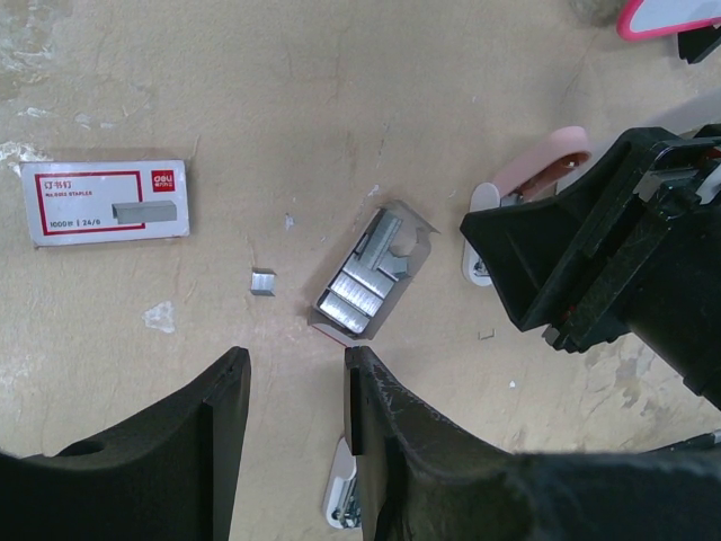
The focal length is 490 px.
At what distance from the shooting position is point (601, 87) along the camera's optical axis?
345 mm

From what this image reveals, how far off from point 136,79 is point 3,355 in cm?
14.6

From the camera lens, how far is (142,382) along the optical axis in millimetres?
249

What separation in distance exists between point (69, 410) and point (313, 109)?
202 millimetres

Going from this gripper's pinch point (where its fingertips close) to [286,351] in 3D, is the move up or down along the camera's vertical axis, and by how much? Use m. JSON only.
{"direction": "down", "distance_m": 0.021}

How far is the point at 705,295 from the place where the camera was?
0.178 m

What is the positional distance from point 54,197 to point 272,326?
0.417ft

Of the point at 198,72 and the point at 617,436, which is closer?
the point at 198,72

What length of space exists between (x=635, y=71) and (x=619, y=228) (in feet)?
0.747

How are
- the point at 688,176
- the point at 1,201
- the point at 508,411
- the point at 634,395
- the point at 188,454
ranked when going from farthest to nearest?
the point at 634,395 > the point at 508,411 > the point at 1,201 > the point at 688,176 > the point at 188,454

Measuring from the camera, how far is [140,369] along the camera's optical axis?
24.7 centimetres

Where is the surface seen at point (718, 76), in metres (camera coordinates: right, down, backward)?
(0.277, -0.151, -0.394)

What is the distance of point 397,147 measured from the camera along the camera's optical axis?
11.29 inches

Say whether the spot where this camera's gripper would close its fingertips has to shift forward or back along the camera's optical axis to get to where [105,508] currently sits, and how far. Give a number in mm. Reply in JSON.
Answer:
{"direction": "back", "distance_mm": 100}

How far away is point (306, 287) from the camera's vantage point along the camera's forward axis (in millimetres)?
279

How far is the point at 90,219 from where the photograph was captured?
210 mm

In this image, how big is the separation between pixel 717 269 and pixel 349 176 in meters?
0.174

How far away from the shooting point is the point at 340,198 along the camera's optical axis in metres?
0.278

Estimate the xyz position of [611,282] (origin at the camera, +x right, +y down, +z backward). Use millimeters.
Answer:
(96, 5, -193)

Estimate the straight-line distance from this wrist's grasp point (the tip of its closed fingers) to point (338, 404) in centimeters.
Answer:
16.6

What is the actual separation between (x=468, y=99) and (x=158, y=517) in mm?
291

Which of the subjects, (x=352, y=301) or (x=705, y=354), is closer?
(x=705, y=354)

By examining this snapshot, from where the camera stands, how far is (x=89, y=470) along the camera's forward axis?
44mm

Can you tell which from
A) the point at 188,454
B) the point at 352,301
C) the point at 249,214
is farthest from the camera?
the point at 352,301

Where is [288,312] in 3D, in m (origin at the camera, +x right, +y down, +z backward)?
(-0.042, 0.024, -0.277)

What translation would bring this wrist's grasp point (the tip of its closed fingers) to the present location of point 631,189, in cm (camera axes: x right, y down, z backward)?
(11.5, -5.5, -3.2)

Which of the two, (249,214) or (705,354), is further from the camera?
(249,214)
